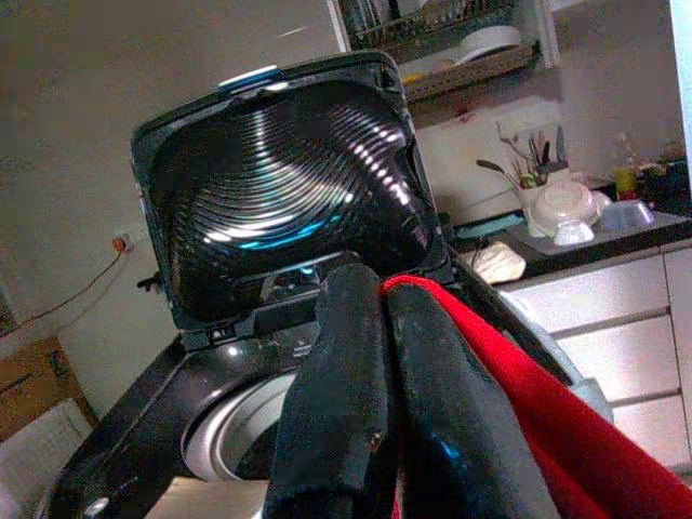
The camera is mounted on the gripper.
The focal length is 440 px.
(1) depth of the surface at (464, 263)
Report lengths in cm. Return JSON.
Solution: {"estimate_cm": 70.0}
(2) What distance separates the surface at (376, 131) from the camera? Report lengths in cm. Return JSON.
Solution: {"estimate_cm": 70.2}
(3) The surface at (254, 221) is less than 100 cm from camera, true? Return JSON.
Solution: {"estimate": true}
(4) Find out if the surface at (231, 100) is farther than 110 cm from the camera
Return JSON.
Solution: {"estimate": false}
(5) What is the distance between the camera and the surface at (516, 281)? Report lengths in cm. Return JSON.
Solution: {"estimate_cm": 115.7}
